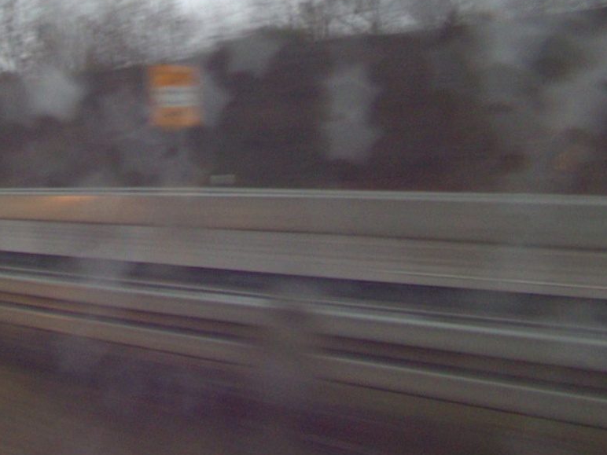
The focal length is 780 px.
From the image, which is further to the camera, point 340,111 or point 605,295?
point 340,111

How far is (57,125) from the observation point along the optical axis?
2821 centimetres

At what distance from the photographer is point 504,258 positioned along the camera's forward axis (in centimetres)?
342

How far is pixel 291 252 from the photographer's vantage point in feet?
12.5

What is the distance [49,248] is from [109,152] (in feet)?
55.5

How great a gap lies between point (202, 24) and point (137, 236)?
22.3 meters

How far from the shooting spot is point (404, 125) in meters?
22.5

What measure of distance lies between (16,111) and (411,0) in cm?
1730

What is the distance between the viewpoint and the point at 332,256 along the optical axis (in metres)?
3.75

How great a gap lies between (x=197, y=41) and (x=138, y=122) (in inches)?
166

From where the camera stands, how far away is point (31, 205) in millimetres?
29187

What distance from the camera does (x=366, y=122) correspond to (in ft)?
83.0

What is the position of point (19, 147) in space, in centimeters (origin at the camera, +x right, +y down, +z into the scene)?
(-1313, -355, 3467)

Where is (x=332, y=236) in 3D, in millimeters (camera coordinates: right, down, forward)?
(120, 36, 3740)

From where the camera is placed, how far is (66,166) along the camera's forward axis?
93.3ft

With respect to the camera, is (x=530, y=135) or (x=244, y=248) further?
(x=530, y=135)

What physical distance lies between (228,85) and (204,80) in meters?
0.87

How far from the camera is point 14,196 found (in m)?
30.3

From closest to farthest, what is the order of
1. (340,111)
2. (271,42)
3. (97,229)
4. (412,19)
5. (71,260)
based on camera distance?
(97,229) → (71,260) → (412,19) → (271,42) → (340,111)

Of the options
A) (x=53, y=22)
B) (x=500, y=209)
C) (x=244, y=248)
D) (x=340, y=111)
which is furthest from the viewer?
(x=53, y=22)

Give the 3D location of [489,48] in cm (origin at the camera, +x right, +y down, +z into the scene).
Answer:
(541, -524, 2458)

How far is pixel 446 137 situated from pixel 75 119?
43.7 feet

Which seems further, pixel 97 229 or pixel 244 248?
pixel 97 229
